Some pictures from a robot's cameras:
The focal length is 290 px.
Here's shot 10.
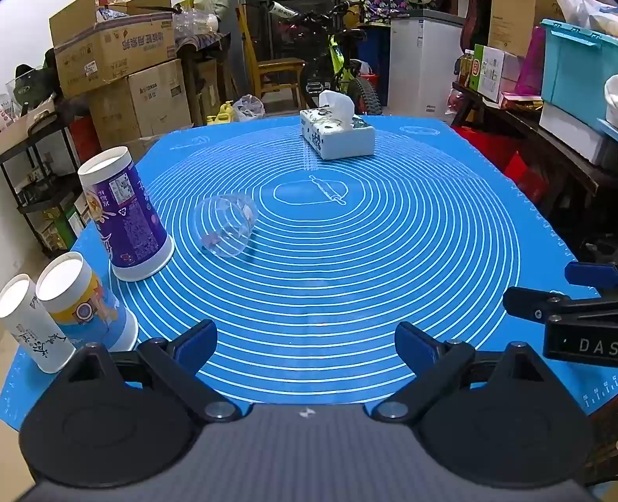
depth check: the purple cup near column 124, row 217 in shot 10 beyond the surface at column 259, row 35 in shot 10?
No.
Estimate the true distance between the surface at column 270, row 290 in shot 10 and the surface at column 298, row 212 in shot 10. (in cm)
I get 12.0 cm.
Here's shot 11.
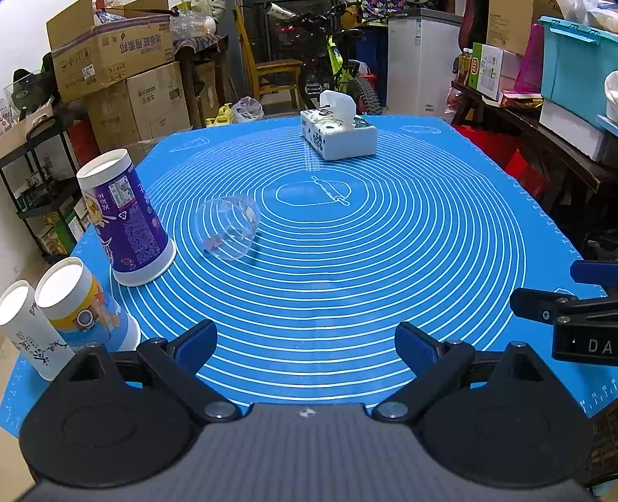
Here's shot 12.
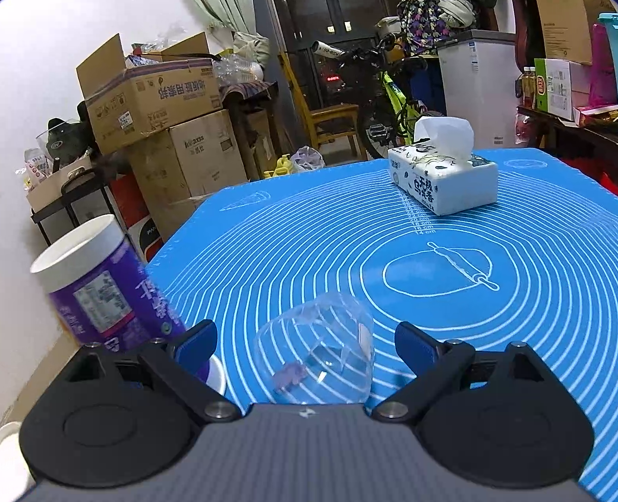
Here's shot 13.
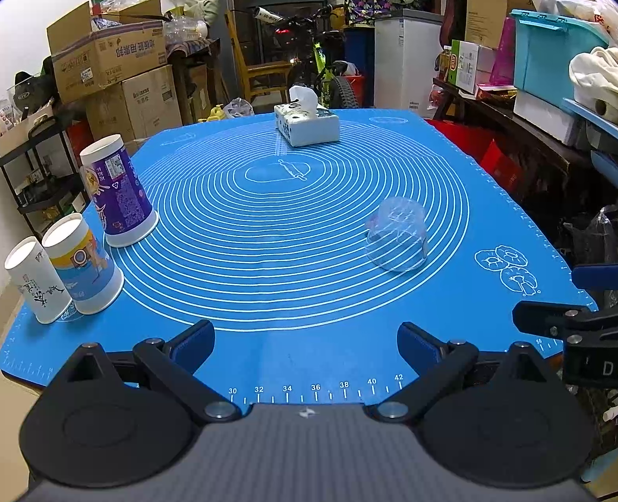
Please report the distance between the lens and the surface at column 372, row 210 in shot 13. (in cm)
33.8 cm, roughly.
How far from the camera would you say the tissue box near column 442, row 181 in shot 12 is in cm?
27.3 cm, roughly.
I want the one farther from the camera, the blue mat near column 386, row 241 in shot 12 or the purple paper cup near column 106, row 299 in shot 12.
The blue mat, by depth.
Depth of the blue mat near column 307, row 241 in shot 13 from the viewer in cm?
It's about 30.1 cm away.
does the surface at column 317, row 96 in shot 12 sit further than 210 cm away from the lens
Yes.
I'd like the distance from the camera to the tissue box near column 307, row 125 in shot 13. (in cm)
46.8 cm.
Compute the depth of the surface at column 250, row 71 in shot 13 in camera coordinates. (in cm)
That's 183.0 cm.
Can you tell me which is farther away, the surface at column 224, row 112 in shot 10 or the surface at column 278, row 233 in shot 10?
It would be the surface at column 224, row 112 in shot 10.
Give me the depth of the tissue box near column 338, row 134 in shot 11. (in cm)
Roughly 41.1 cm.
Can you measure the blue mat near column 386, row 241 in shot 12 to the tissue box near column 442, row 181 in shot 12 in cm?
Straight line: 8.5 cm.
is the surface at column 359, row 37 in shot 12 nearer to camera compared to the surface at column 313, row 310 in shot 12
No.
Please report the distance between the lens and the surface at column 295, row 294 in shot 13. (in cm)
25.1 cm from the camera.
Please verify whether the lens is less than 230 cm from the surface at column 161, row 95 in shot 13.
Yes.
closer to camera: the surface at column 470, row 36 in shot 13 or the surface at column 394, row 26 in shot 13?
The surface at column 470, row 36 in shot 13.
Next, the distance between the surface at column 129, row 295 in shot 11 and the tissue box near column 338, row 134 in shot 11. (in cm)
Around 35.1 cm, point to point.
